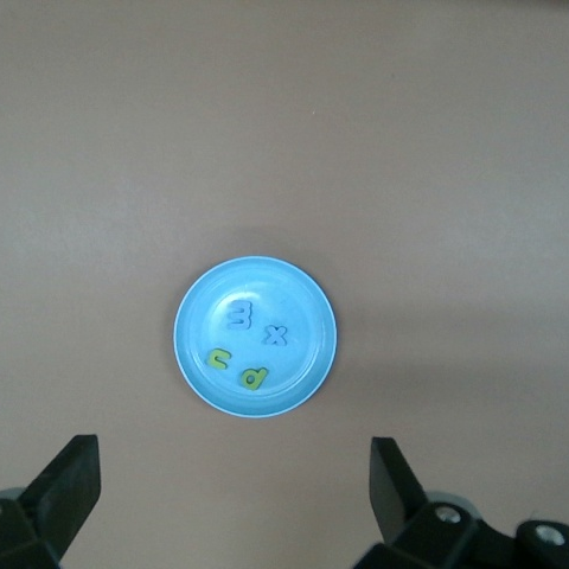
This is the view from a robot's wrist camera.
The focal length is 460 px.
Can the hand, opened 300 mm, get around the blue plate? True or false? true
